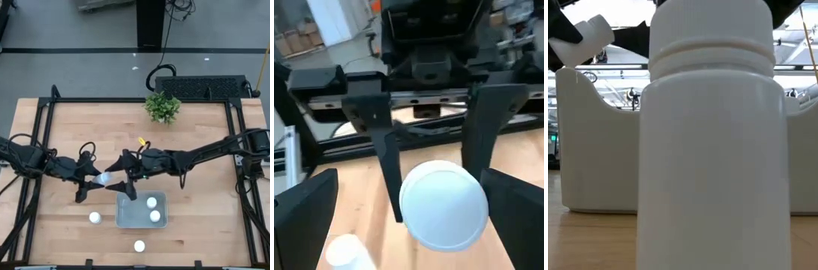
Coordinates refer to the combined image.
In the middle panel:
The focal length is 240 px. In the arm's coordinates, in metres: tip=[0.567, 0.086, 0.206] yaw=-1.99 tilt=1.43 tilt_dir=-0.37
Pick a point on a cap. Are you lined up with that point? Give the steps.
Cap: at (444, 204)
Where the gripper would land, going straight down: (407, 176)
Error right in the image ~ 0.012 m
Error up in the image ~ -0.014 m
Image right, in the arm's axes = (cos(yaw), sin(yaw)) = (cos(-1.99), sin(-1.99)) = (-0.407, -0.913)
Image up, in the arm's axes = (-sin(yaw), cos(yaw)) = (0.913, -0.407)
Move = error right * image right + error up * image up = 0.012 * (-0.407, -0.913) + (-0.014) * (0.913, -0.407) = (-0.018, -0.005) m
Goal = tip + move = (0.567, 0.086) + (-0.018, -0.005) = (0.549, 0.081) m
Length of the move = sqrt((-0.018)**2 + (-0.005)**2) = 0.019 m
Lined up (within 0.02 m)? 0.019 < 0.02, so yes
